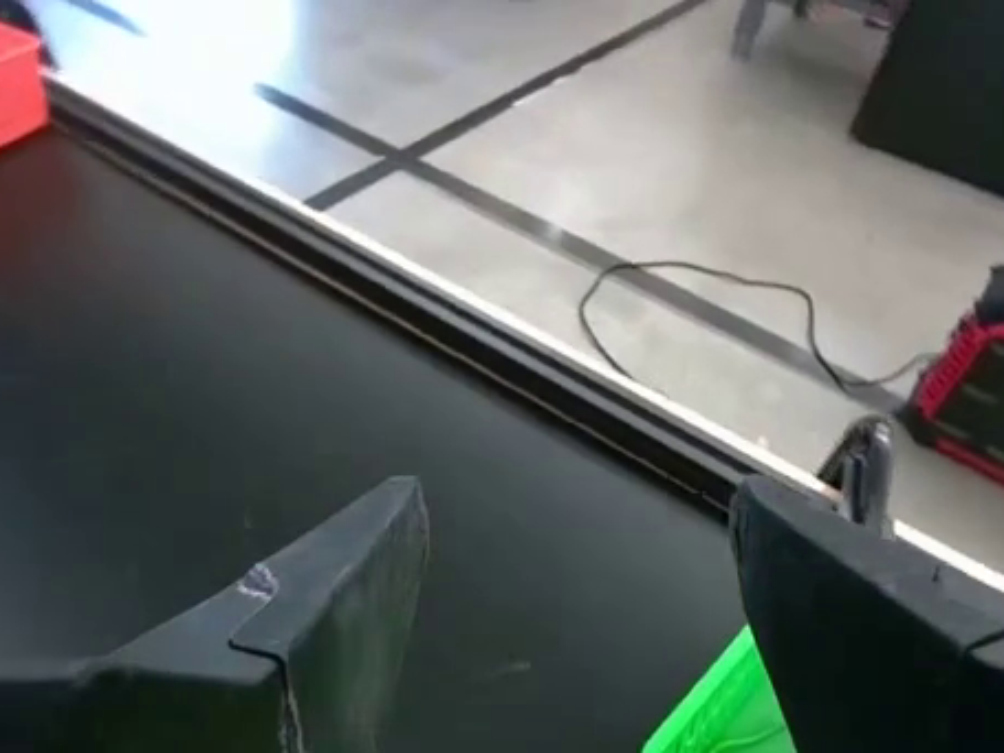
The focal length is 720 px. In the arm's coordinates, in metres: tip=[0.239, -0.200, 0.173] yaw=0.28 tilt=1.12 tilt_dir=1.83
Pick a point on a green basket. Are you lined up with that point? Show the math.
Green basket: pixel (725, 727)
Where the gripper would land, going straight down: below the picture
Error right in the picture ~ 0.071 m
Error up in the picture ~ 0.031 m
Picture right, in the arm's axes = (cos(yaw), sin(yaw)) = (cos(0.28), sin(0.28)) = (0.961, 0.276)
Picture up, in the arm's axes = (-sin(yaw), cos(yaw)) = (-0.276, 0.961)
Move = error right * picture right + error up * picture up = 0.071 * (0.961, 0.276) + 0.031 * (-0.276, 0.961) = (0.060, 0.049) m
New position = tip + move = (0.239, -0.200) + (0.060, 0.049) = (0.299, -0.151) m
Length of the move = sqrt(0.060**2 + 0.049**2) = 0.077 m
Lined up (within 0.02 m)? 0.077 >= 0.02, so no
